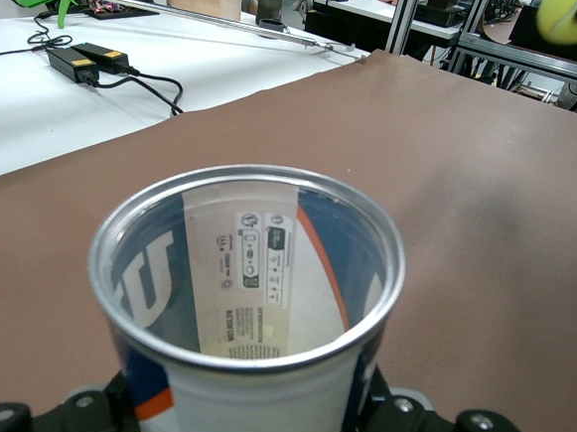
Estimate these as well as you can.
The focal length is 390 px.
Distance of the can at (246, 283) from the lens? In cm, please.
Looks like 17.0 cm.
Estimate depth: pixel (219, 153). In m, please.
I'd estimate 0.539 m.
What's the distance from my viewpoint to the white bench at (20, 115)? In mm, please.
566 mm from the camera.
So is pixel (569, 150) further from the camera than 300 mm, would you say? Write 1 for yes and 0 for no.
1
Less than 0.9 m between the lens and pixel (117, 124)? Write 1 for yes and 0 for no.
1
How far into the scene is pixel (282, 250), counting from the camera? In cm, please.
It's roughly 16.2 cm from the lens.
